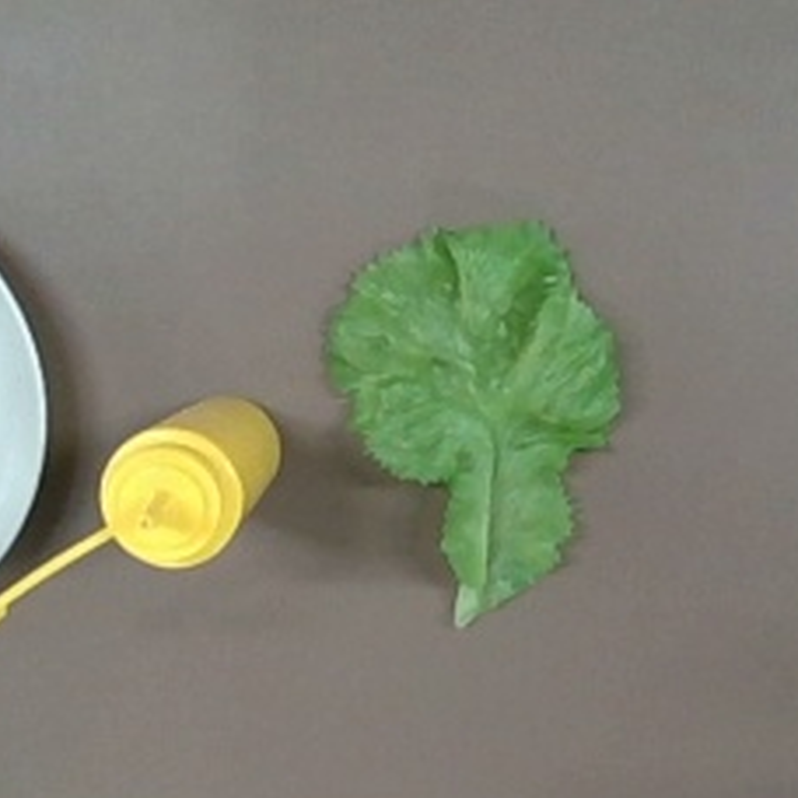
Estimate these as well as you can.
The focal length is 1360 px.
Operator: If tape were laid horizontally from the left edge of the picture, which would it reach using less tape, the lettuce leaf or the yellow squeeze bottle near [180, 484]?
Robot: the yellow squeeze bottle
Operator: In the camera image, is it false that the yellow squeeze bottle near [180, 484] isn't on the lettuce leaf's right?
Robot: no
